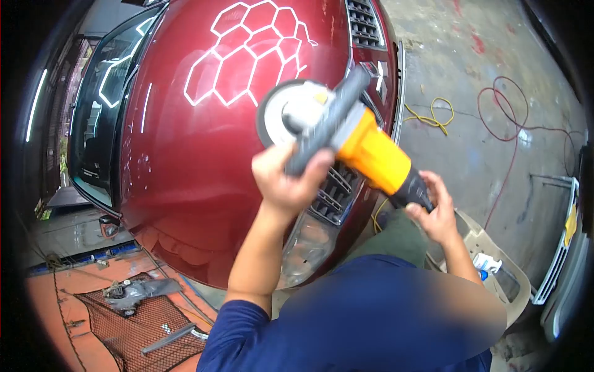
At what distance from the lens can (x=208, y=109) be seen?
395mm

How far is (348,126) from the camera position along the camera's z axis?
0.249 m

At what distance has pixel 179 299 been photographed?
48.45 inches

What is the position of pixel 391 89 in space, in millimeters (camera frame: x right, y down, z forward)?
(273, -311, 490)

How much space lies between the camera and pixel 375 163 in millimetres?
272

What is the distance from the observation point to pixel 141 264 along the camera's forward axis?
4.752 feet

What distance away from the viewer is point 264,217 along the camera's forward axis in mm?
287

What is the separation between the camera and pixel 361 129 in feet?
0.834

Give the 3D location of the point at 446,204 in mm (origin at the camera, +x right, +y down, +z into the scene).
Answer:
(267, 28, 283)

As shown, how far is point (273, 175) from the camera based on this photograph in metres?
0.222

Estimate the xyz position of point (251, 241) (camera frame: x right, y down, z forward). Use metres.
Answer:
(-0.089, 0.088, 0.308)

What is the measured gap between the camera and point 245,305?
0.292 metres
